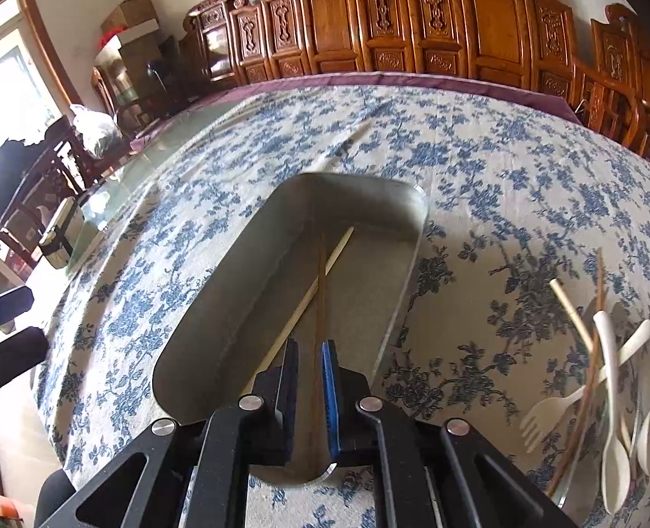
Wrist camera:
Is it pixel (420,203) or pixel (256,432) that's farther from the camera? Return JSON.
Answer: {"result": "pixel (420,203)"}
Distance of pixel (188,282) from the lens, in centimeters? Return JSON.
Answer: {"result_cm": 25.4}
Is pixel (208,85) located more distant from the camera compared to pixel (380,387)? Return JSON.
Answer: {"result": true}
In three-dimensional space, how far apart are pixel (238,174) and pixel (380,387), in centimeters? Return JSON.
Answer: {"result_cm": 32.5}
